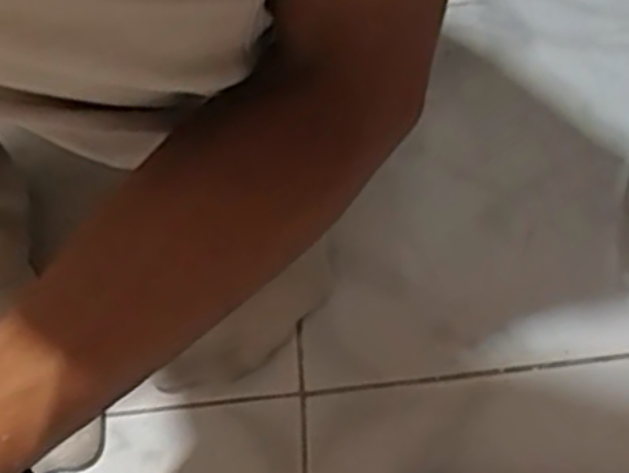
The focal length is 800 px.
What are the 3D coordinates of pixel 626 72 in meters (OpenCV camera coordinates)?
(0.220, -0.115, 0.558)

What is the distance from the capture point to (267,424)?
0.469 meters

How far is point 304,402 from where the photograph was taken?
0.471 metres

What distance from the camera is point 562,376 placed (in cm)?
45.0

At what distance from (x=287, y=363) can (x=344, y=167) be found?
197 millimetres

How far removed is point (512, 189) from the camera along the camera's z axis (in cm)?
52.0

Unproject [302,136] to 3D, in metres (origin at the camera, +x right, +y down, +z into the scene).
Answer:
(-0.003, -0.036, 0.313)

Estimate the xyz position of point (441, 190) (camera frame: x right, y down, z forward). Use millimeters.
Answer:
(85, -30, 531)

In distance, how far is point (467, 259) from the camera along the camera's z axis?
50.3cm

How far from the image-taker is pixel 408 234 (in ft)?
1.705

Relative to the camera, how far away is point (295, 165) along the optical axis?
31.3 cm

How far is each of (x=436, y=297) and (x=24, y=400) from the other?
0.894ft

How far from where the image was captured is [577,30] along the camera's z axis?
0.590 metres

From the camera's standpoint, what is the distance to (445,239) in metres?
0.513

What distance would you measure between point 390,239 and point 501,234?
71mm
